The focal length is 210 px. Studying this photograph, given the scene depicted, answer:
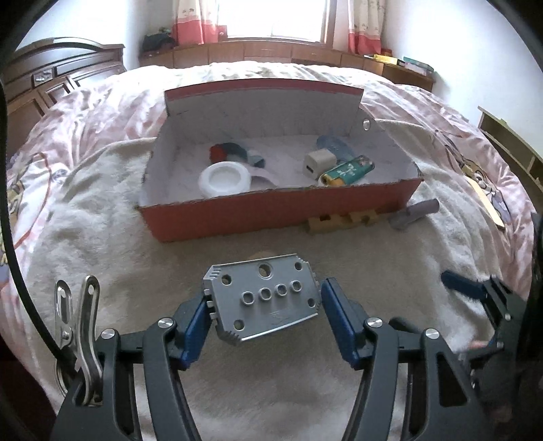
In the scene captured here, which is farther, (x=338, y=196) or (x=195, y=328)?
(x=338, y=196)

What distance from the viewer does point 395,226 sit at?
19.9 centimetres

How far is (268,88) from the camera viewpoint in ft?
0.737

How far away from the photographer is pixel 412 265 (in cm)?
17.2

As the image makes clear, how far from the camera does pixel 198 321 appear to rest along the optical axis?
0.083 metres

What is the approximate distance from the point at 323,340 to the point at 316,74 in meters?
0.626

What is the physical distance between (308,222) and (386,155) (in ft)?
0.528

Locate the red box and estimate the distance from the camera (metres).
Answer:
(271, 217), 0.174 metres

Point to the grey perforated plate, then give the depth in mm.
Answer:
(263, 299), 102 mm

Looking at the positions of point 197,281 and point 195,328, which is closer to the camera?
point 195,328

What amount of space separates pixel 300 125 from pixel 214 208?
20.5 centimetres

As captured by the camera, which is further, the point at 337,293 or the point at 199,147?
the point at 199,147

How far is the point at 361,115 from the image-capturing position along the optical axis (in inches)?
10.26

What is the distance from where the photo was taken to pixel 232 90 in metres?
0.218

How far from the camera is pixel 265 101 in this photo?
0.240 metres

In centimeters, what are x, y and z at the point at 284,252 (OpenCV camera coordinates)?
(1.1, 2.1, 17.6)

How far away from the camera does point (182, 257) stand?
6.58 inches

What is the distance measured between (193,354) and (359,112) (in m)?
0.341

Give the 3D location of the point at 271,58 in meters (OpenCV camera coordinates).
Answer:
(-0.002, -1.833, 1.707)
